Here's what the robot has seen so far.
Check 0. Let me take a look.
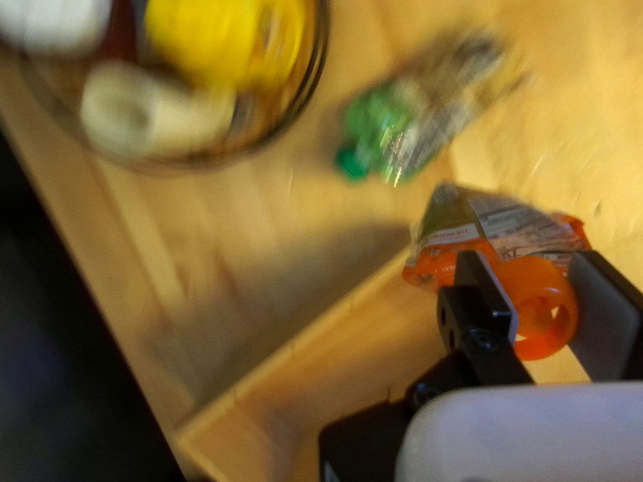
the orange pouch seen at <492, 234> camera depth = 205 mm
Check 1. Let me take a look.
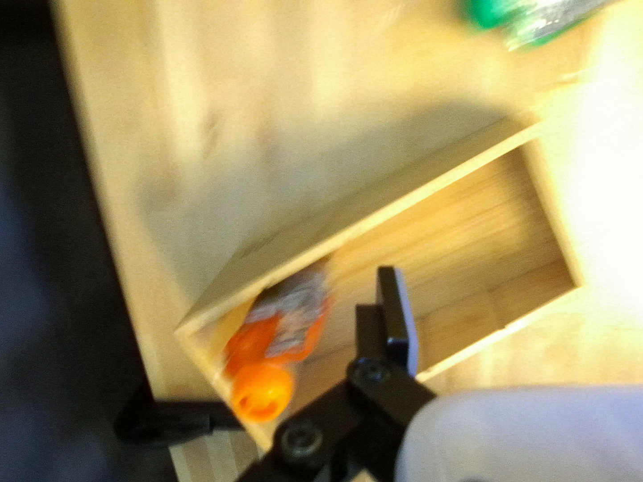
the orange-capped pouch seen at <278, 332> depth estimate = 277 mm
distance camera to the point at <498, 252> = 368 mm
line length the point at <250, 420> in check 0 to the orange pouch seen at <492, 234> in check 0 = 342 mm
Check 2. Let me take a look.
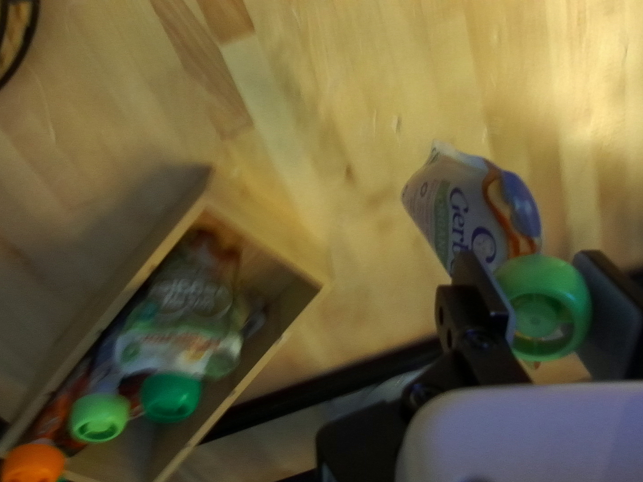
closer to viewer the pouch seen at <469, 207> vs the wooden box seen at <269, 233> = the pouch
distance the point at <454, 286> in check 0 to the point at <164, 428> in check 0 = 503 mm
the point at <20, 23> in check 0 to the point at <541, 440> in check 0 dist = 265 mm
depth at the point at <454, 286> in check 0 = 144 mm
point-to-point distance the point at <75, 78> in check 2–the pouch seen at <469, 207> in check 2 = 289 mm
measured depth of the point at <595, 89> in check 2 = 362 mm
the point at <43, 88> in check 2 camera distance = 336 mm
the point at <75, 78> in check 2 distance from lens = 334 mm
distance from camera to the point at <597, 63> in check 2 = 352 mm
